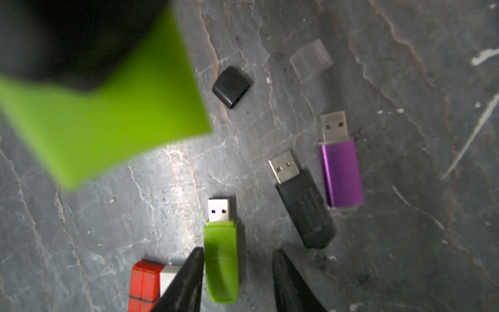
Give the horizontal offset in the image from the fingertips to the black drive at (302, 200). 0.031 meters to the right
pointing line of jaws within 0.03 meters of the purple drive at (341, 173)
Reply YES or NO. NO
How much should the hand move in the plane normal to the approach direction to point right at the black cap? 0.005 meters to the left, 0.077 meters up
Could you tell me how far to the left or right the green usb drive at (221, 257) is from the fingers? 0.011 meters to the left
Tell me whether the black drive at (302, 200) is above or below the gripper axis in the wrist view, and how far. 0.028 meters up
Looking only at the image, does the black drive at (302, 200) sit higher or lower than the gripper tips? Higher
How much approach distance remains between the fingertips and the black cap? About 0.036 meters
